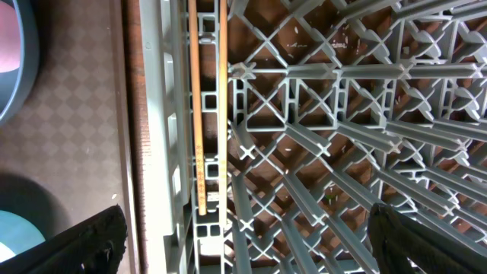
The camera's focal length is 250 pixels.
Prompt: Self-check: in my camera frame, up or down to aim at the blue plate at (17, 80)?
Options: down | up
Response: up

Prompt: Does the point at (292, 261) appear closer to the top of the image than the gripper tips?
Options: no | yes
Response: no

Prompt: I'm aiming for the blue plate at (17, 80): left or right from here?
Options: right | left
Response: left

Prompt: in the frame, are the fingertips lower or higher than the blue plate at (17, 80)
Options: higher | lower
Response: lower

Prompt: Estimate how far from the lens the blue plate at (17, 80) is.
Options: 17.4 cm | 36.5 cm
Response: 17.4 cm

